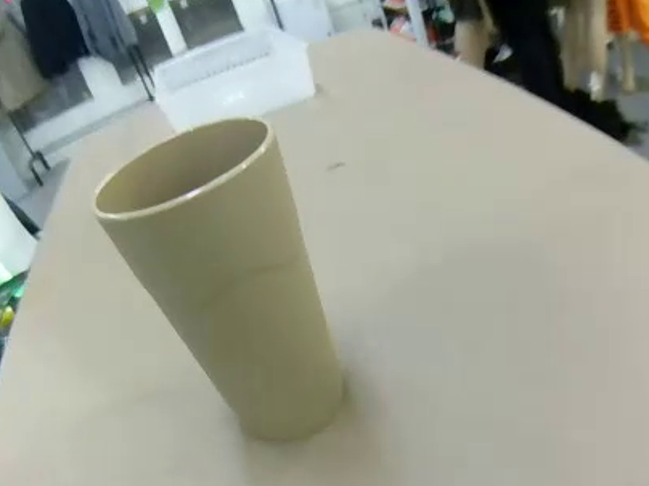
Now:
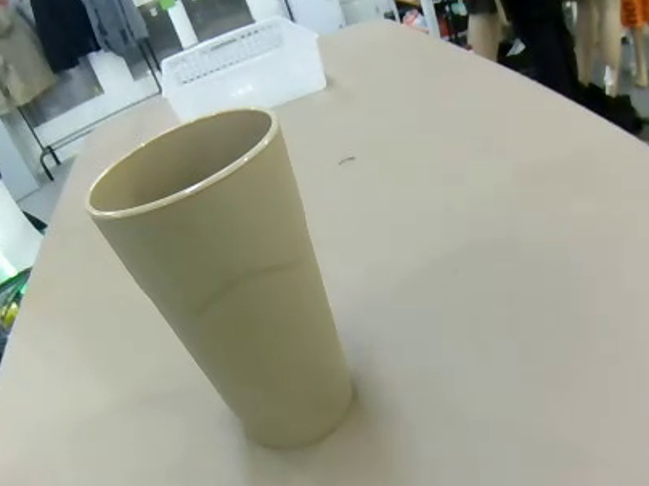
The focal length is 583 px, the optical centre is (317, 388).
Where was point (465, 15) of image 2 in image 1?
[451, 22]
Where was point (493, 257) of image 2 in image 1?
[478, 259]
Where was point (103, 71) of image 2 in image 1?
[92, 77]
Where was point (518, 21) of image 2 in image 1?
[504, 27]
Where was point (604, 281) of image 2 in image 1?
[584, 281]
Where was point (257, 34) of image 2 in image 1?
[247, 42]
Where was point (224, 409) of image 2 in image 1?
[220, 405]
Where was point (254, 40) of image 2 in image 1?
[244, 48]
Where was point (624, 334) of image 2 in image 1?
[602, 330]
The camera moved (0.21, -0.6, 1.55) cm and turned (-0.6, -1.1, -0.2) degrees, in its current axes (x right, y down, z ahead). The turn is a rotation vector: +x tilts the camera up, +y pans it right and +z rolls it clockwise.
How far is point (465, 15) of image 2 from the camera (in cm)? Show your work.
In image 1: (451, 22)
Lens distortion: too large to triangulate
Depth ~ 243.3 cm
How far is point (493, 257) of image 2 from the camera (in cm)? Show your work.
In image 1: (478, 259)
Lens distortion: too large to triangulate
Depth ~ 36.8 cm
